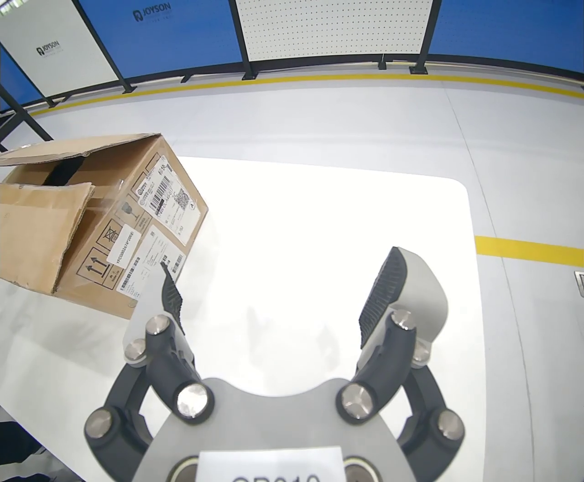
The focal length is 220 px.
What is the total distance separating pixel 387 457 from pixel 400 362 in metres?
0.024

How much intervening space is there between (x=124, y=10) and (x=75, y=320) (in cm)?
278.8

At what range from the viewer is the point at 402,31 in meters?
1.563

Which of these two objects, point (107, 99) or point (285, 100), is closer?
point (285, 100)

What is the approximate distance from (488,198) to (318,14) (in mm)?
1798

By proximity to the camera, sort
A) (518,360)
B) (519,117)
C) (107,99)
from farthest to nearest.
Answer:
(107,99)
(519,117)
(518,360)

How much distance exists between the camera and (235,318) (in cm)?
32.7

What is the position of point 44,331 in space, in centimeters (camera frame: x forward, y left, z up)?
(36.2, 42.6, -16.1)

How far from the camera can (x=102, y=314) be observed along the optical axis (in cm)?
36.4

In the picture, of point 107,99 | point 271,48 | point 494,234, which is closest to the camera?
point 494,234

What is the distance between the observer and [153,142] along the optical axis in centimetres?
28.1

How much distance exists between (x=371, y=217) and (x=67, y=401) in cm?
54.7

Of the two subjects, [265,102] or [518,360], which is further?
[265,102]

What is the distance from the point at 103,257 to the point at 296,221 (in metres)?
0.273

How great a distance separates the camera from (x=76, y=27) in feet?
6.018

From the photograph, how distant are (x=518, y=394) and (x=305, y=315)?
85.8cm

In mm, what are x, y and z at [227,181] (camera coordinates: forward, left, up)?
(475, 127, 123)

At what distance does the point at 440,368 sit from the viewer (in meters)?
0.255

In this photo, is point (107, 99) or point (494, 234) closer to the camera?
point (494, 234)

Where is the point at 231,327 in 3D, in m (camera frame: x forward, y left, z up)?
(0.321, 0.080, -0.128)

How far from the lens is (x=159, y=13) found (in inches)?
68.10

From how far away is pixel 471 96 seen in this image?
58.78 inches

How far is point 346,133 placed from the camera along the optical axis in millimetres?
1464
